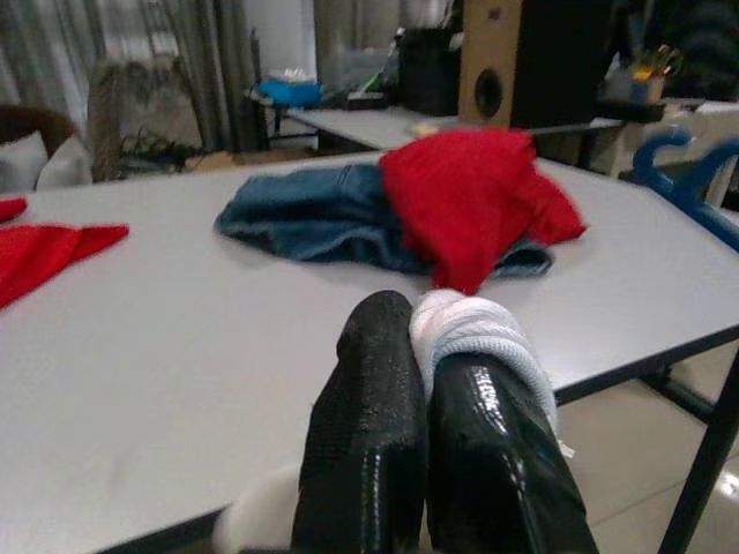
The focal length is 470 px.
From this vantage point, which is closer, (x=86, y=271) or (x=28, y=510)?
(x=28, y=510)

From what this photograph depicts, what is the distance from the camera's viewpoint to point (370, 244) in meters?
0.458

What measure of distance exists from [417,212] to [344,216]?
0.121 meters

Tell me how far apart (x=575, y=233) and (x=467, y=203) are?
173 millimetres

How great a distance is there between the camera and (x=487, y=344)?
0.068 metres

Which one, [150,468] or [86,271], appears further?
[86,271]

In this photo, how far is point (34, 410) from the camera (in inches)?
11.85

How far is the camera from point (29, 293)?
0.439m

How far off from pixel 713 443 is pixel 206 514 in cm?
71.2

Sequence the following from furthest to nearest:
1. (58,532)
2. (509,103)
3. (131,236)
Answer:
(509,103), (131,236), (58,532)

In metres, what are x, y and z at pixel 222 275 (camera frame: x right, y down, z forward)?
(-0.145, -0.001, 0.453)

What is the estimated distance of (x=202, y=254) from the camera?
503 millimetres

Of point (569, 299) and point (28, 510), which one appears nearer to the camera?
point (28, 510)

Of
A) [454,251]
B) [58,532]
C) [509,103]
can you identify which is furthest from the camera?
[509,103]

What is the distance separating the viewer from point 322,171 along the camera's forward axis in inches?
22.99

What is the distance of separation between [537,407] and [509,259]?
393 mm

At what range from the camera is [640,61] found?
119.3cm

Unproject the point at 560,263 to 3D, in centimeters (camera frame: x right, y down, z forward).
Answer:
(18.6, -1.3, 47.0)

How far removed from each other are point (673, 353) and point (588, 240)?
0.207 m

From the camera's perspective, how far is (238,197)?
529 millimetres

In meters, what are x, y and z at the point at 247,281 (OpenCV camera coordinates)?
(-0.117, 0.004, 0.439)

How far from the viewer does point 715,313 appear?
1.265ft

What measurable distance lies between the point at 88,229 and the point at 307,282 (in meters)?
0.275
